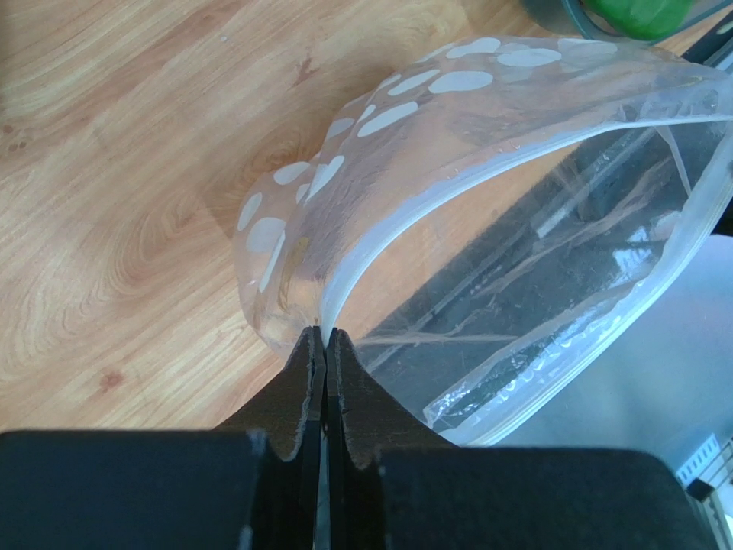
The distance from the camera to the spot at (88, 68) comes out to 29.5 centimetres.
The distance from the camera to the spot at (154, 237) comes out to 33.5 centimetres.
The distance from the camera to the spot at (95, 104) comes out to 30.1 centimetres.
